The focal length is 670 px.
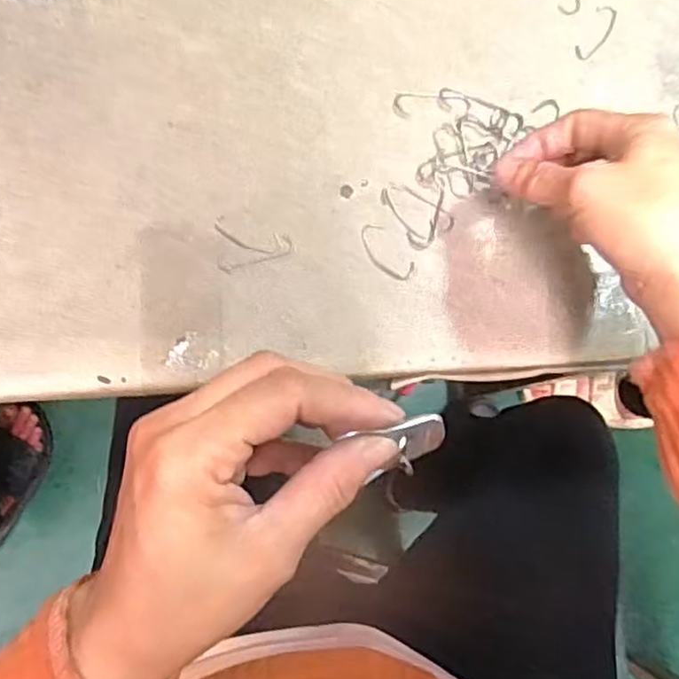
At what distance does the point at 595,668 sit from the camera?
484mm

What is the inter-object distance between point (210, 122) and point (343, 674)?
12.41 inches

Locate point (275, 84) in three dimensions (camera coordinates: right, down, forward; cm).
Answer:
(-4.0, -14.8, 40.2)

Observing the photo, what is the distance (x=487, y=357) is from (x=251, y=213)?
6.18 inches

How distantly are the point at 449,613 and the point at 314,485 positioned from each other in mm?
330

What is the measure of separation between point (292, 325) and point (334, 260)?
4.5 centimetres

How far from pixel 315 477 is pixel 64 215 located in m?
0.250

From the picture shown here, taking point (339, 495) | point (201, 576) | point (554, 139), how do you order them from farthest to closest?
1. point (554, 139)
2. point (339, 495)
3. point (201, 576)

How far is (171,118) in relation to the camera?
0.395 m

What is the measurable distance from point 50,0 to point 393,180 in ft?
0.766

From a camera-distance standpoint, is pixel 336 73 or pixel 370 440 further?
pixel 336 73

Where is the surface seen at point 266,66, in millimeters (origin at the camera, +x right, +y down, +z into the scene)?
(-45, -159, 404)

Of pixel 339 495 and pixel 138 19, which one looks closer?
pixel 339 495

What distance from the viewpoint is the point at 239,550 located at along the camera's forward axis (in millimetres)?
201

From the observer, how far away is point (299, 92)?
0.403 metres

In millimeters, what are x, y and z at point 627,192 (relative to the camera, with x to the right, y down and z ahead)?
(117, -60, 299)

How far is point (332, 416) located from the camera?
0.690ft

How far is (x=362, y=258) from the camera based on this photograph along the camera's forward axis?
38.9 cm

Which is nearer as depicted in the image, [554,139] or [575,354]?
[554,139]

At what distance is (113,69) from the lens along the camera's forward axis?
0.396m

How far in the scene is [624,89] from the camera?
1.378 feet

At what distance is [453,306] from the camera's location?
389 millimetres

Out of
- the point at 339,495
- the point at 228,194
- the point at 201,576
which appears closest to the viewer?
the point at 201,576
